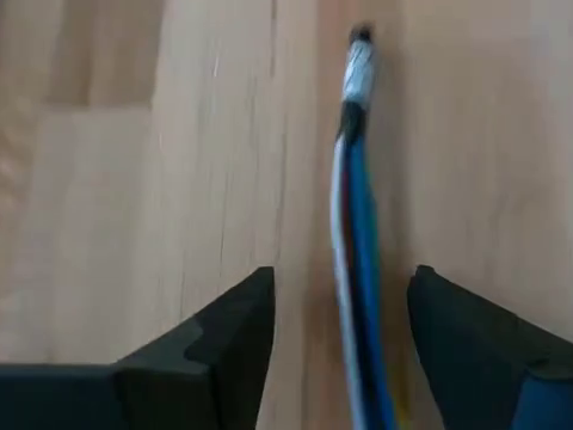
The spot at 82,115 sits 13.6 centimeters from the camera.
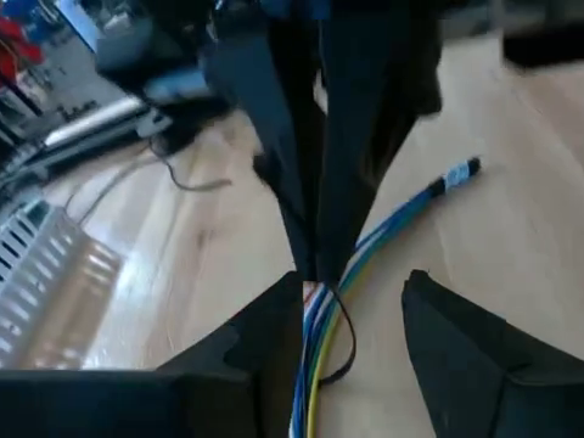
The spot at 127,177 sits 47.8 centimeters from the camera.
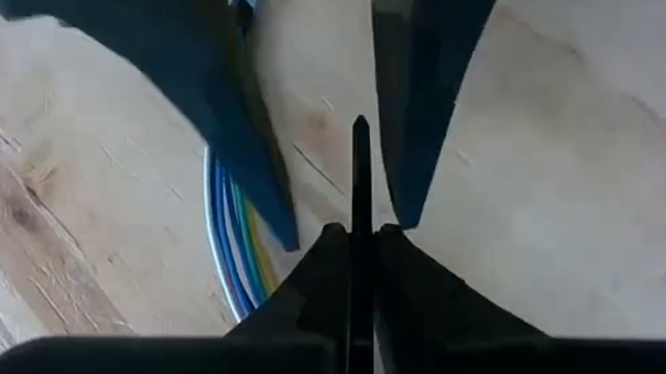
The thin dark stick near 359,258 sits 8.8 centimeters from the camera.
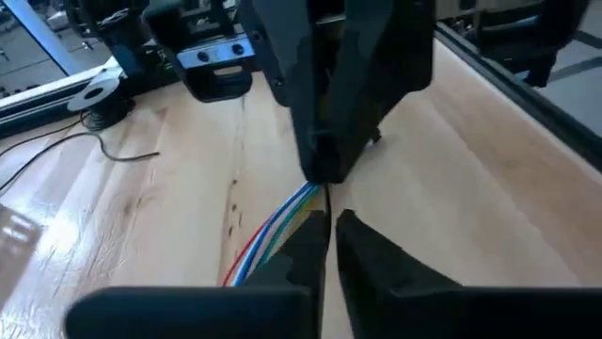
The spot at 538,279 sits 14.1 centimeters from the camera.
